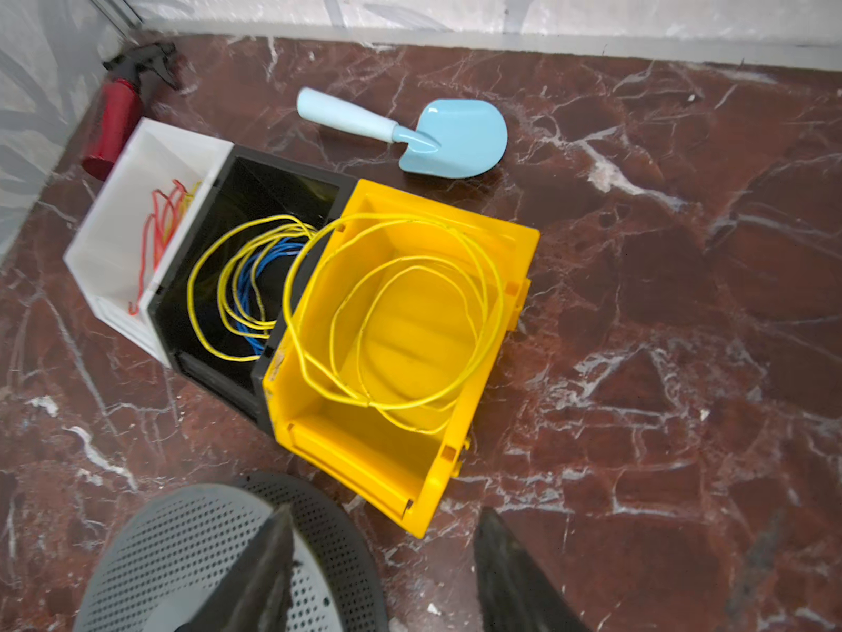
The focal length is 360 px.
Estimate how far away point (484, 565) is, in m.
0.082
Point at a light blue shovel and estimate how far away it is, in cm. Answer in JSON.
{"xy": [456, 141], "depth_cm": 30.4}
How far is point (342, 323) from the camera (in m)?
0.269
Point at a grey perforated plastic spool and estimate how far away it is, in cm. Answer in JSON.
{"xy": [172, 554], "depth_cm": 22.7}
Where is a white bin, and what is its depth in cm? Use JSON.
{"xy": [165, 154], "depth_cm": 34.5}
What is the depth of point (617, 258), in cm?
25.2
